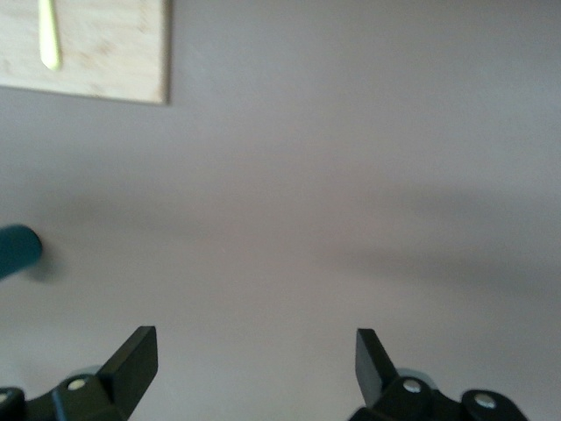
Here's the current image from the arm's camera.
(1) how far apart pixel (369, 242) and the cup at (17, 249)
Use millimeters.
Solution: My estimate is 542 millimetres.
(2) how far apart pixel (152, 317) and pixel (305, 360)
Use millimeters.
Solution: My estimate is 265 millimetres.
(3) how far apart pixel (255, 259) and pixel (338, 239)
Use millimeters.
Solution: My estimate is 128 millimetres.
